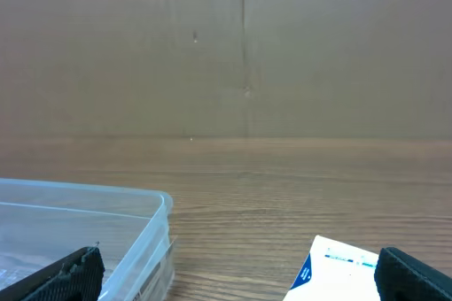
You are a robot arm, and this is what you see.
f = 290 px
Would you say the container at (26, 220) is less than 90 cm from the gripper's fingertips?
Yep.

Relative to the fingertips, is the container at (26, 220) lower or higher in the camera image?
Higher.

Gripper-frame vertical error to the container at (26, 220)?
Down by 15.2 cm.

